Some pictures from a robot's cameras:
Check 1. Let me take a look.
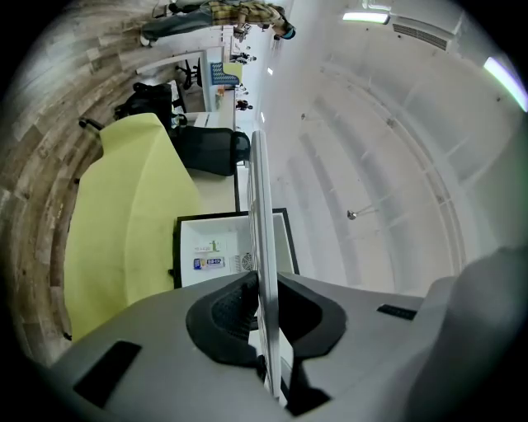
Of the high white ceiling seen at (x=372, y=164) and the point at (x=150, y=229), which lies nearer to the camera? The point at (x=150, y=229).
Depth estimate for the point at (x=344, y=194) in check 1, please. 191.7 centimeters.
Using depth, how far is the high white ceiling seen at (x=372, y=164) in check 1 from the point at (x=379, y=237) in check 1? 100.7 centimeters.
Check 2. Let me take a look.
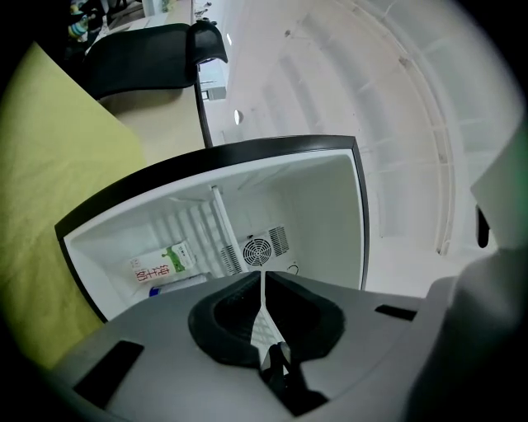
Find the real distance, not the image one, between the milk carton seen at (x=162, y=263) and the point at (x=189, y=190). 16.0 centimeters.
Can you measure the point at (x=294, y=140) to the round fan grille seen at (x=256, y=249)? 28.6 centimeters.
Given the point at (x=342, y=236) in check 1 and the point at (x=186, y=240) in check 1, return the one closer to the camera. The point at (x=186, y=240) in check 1.
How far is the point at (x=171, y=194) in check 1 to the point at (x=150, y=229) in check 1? 20.6 centimeters.
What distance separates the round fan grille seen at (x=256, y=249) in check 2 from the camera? 33.6 centimeters.
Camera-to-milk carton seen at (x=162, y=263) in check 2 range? 16.6 centimeters.
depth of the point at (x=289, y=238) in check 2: 37.5 centimeters.
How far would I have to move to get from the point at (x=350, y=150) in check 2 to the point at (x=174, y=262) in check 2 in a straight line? 33.7 centimeters.
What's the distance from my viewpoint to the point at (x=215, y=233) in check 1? 62.4 centimeters.
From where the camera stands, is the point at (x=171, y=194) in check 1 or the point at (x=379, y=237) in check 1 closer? The point at (x=171, y=194) in check 1.
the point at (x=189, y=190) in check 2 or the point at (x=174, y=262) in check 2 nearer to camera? The point at (x=189, y=190) in check 2.
